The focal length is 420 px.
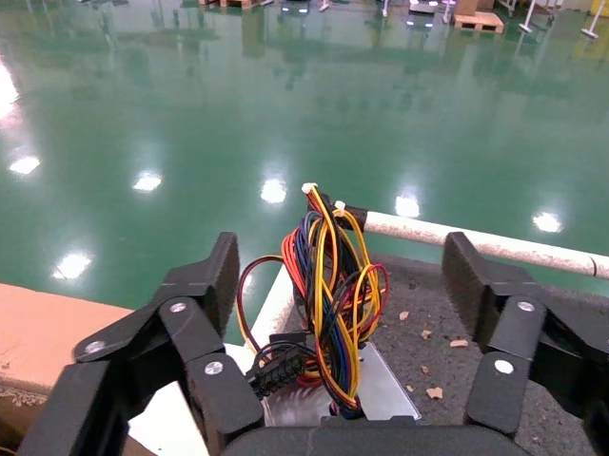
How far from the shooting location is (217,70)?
12.988 ft

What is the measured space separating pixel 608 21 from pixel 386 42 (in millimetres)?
4344

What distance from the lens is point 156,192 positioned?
7.202 ft

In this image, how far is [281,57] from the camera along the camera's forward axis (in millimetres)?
4511

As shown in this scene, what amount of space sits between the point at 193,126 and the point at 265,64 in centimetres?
170.7

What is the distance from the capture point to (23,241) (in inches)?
71.17

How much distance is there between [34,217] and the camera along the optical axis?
76.76 inches

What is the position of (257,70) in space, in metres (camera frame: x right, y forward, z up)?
(-0.458, 4.065, 1.537)

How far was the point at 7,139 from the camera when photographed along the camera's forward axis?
253.6cm

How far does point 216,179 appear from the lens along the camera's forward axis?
235.0 cm

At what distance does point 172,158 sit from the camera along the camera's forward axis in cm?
251.6

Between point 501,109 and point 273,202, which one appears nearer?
point 273,202

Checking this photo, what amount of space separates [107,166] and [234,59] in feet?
7.982

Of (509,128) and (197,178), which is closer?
(197,178)

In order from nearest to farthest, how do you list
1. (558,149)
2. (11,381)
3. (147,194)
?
(11,381) < (147,194) < (558,149)

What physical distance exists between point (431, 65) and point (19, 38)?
14.458 ft

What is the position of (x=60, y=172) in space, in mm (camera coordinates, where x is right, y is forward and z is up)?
(-1333, 2282, 304)

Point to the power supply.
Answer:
[325,285]
